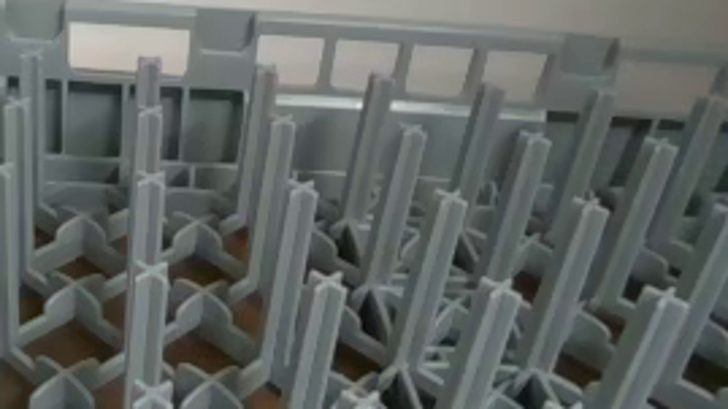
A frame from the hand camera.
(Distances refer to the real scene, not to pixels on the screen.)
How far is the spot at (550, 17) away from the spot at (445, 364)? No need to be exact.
about 0.38 m
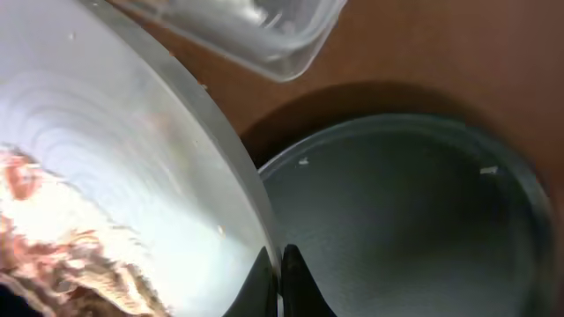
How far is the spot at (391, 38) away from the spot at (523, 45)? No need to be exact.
about 0.13 m
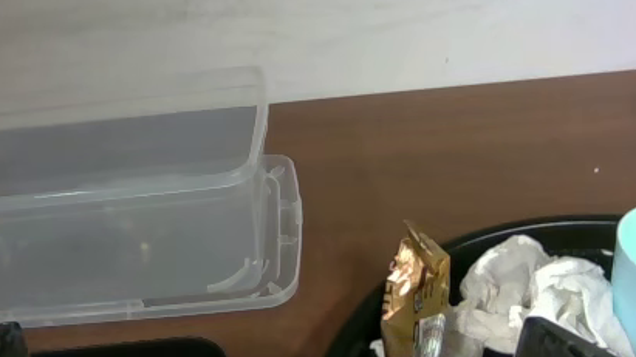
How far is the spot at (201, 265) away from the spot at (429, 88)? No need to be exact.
about 0.40 m
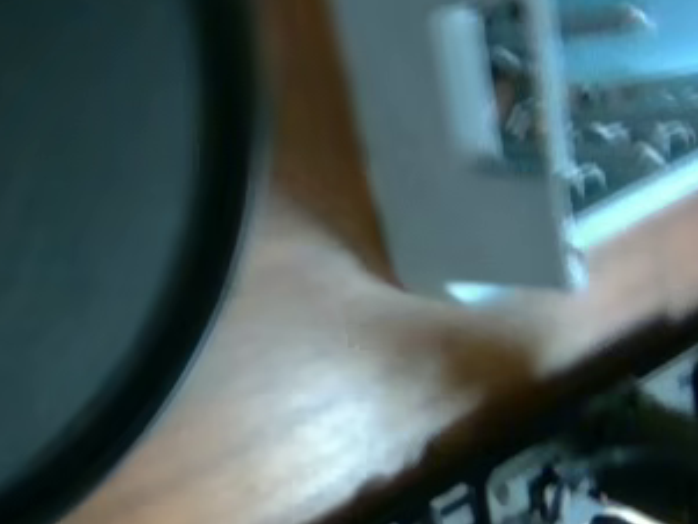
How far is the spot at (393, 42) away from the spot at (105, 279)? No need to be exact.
about 0.15 m
